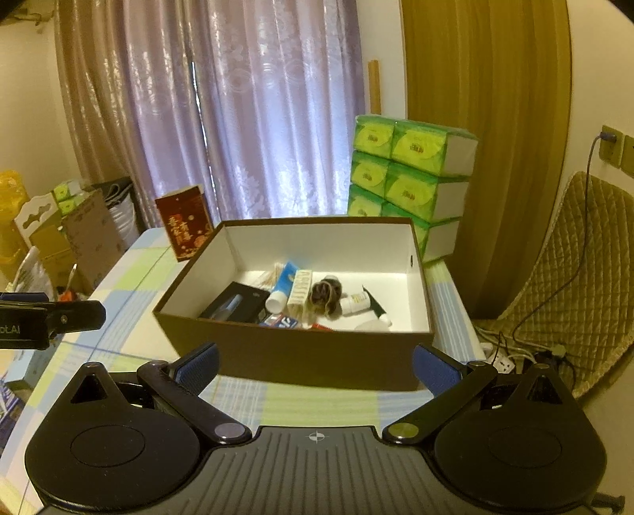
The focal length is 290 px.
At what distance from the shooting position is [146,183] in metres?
1.458

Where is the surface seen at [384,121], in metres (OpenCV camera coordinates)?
(0.139, -0.310, 0.533)

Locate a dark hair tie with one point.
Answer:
(327, 297)

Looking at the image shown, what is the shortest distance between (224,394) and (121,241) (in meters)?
1.379

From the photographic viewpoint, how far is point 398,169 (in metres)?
0.534

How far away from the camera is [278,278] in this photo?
49.8 centimetres

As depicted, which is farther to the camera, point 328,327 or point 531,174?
point 531,174

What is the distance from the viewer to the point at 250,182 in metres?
1.515

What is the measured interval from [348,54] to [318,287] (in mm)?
1225

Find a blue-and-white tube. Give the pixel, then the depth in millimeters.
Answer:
(283, 285), 478 millimeters

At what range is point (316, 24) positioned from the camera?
100.9 cm

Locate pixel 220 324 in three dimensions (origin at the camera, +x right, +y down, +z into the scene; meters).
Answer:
(-0.109, 0.058, 0.323)

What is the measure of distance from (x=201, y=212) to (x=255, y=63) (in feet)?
3.450

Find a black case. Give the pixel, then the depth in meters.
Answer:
[236,303], 0.451 meters

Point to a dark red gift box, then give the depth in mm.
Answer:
[184, 222], 588 mm

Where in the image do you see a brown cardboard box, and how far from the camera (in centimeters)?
(301, 357), 33.5 centimeters

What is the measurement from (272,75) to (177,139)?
23.67 inches

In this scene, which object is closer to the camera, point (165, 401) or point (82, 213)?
point (165, 401)

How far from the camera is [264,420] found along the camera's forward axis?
1.123 ft

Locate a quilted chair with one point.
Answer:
[604,264]

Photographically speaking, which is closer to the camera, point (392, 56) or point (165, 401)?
point (165, 401)

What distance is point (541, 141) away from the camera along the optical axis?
571mm

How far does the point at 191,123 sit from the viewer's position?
128.2cm
